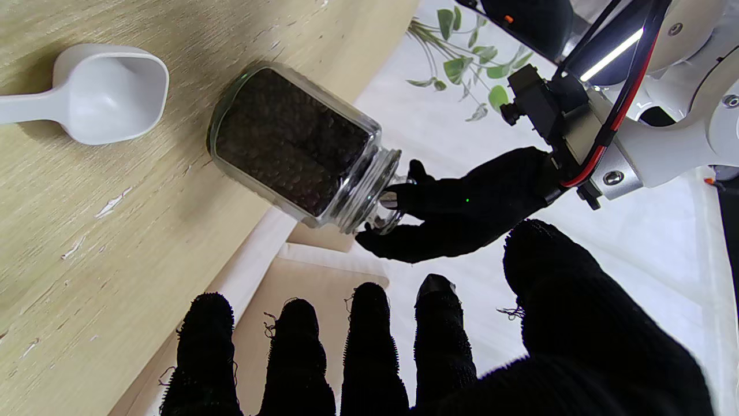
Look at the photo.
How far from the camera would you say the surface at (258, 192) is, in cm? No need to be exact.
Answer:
About 29 cm.
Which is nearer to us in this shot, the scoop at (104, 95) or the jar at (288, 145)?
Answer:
The scoop.
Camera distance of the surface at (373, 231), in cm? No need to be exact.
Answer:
About 30 cm.
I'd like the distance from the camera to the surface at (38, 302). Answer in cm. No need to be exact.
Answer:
About 19 cm.
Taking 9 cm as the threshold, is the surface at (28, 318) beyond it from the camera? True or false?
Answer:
True.
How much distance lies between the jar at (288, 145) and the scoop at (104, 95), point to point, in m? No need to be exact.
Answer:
About 0.13 m.
